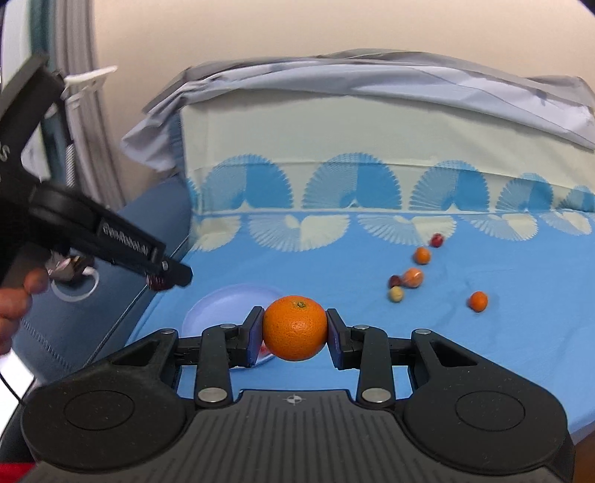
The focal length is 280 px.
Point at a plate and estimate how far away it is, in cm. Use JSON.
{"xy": [223, 301], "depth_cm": 51.4}
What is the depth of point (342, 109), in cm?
67.1
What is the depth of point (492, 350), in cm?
33.1
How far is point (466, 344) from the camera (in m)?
0.356
